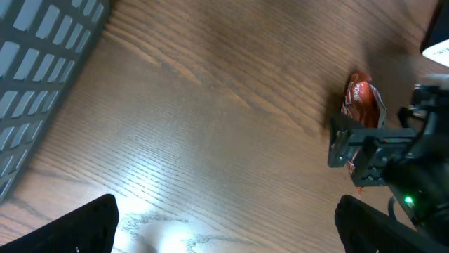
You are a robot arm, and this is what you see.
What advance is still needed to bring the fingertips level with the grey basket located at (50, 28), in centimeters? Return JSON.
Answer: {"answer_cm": 12.6}
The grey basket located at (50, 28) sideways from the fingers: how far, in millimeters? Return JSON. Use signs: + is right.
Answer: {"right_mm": -140}
